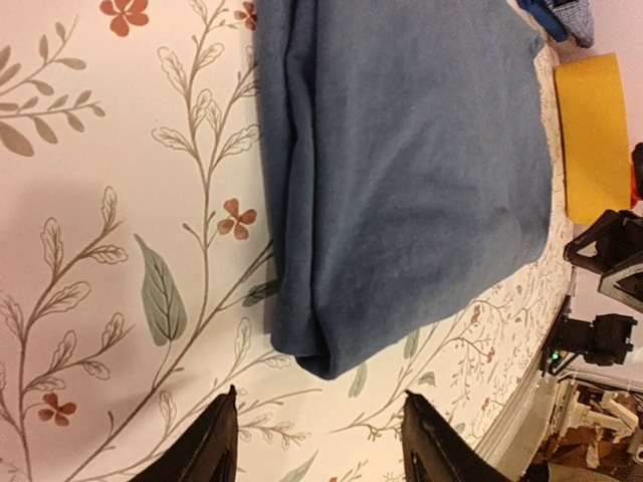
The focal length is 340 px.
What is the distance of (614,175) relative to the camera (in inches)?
15.30

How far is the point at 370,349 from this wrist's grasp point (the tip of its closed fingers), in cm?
3.9

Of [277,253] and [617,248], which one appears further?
[617,248]

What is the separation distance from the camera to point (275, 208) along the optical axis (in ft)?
0.394

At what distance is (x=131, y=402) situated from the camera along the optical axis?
0.295 feet

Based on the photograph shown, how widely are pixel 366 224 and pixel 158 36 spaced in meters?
0.101

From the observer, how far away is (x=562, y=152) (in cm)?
45.9

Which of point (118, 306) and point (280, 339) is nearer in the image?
point (118, 306)

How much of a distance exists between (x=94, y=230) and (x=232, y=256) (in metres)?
0.046

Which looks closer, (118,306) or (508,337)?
(118,306)

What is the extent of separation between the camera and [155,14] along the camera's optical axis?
8.5 centimetres

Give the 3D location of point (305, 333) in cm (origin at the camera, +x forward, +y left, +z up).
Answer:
(11.6, 0.4, -3.4)

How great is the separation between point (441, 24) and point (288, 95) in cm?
11.1

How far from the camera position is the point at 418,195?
150 mm

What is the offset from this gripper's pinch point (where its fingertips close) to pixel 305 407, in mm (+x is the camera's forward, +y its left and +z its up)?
(44, 6, -23)

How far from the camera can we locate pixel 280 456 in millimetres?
130

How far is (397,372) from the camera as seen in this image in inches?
7.07

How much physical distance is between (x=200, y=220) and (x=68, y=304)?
0.049 m

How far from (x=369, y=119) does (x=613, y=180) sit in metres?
0.513

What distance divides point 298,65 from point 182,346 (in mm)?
105

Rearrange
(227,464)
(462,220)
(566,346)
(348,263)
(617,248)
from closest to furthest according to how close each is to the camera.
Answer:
(227,464) < (348,263) < (462,220) < (617,248) < (566,346)

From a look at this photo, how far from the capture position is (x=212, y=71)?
101mm

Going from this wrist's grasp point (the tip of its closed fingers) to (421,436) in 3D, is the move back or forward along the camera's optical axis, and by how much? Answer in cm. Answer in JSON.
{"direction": "back", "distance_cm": 2.1}

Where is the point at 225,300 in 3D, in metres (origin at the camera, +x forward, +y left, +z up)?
(0.111, 0.031, -0.022)

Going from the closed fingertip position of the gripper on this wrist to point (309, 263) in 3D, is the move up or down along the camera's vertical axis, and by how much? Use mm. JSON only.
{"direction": "up", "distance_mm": 43}

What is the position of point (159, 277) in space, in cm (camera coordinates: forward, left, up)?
(9.6, 4.8, -1.2)

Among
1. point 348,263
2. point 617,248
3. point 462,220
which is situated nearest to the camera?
point 348,263
